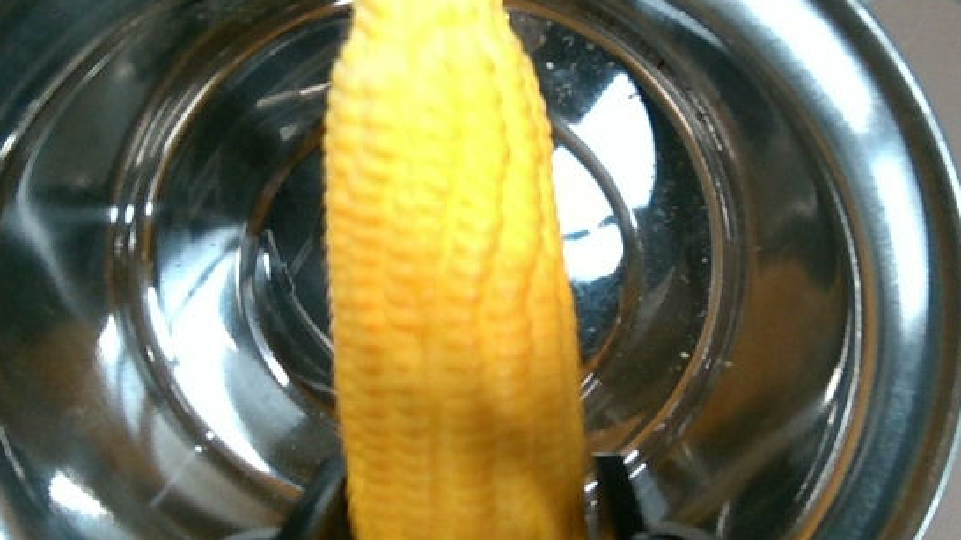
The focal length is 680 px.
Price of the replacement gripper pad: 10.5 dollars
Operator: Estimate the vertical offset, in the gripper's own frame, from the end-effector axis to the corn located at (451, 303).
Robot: 5.0 centimetres up
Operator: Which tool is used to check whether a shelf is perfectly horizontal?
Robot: A spirit level
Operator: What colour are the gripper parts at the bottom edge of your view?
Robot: Black
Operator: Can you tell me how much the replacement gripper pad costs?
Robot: The replacement gripper pad costs 10.5 dollars.
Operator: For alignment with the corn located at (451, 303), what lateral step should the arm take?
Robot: 0.3 centimetres left
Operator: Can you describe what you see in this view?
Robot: A yellow ear of corn is close to the camera, running from the top of the view to the bottom. Behind it is a shiny, round metal bowl or basin with circular ridges and bright reflections. Dark gripper parts show at the bottom edge on both sides of the corn.
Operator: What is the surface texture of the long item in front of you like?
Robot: Bumpy, in rows of kernels
